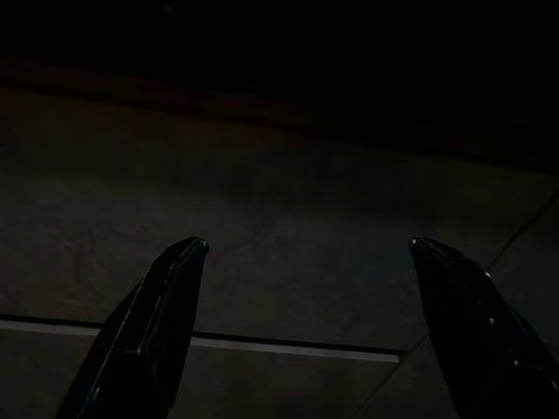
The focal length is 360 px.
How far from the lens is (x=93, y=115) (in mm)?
151

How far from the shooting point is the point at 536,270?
0.713ft

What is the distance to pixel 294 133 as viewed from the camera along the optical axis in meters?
0.156

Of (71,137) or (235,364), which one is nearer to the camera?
(71,137)

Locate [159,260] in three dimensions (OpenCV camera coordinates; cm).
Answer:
(-3.1, 1.3, 8.8)

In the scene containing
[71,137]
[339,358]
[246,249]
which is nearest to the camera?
[71,137]

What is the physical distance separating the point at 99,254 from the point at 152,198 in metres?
0.059

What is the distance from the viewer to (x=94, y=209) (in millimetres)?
185

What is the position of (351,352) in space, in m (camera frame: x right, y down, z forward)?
(0.055, 0.116, 0.280)

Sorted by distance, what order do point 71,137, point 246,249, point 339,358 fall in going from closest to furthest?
point 71,137, point 246,249, point 339,358

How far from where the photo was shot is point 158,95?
0.472ft

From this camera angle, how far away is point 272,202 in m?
0.182

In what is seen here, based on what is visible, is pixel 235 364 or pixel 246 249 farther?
pixel 235 364

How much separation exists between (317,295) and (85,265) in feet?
0.479

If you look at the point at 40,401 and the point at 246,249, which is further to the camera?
the point at 40,401

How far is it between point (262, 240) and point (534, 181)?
14.2 cm

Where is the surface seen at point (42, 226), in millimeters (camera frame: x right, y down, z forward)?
(-132, 11, 193)

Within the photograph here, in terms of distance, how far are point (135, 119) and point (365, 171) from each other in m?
0.107

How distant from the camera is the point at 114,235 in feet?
0.646

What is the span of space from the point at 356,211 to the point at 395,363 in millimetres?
175

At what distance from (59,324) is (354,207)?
226 millimetres

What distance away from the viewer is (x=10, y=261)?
0.210m

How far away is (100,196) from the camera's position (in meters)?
0.180
